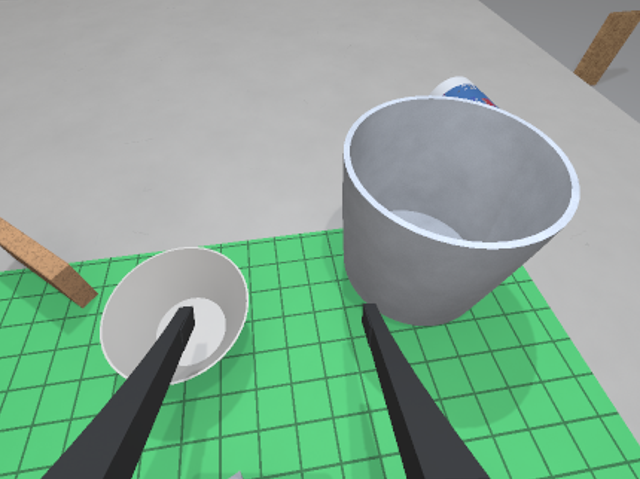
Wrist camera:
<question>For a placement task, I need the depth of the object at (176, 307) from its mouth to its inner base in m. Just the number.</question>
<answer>0.04</answer>
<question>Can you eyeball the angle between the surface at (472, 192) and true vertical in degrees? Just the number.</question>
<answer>5</answer>
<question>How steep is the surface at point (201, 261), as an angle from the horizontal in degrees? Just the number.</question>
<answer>62</answer>
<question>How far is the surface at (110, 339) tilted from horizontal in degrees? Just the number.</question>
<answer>62</answer>
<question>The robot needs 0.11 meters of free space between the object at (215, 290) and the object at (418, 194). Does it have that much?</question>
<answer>No.</answer>
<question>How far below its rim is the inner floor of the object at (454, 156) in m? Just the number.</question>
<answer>0.10</answer>
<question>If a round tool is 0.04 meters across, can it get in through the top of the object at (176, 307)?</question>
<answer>Yes.</answer>
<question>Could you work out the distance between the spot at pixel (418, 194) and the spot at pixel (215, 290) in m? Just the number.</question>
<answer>0.18</answer>
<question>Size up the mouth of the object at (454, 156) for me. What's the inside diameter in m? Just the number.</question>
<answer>0.11</answer>
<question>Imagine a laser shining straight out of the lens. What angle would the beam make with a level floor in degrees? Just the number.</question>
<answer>55</answer>
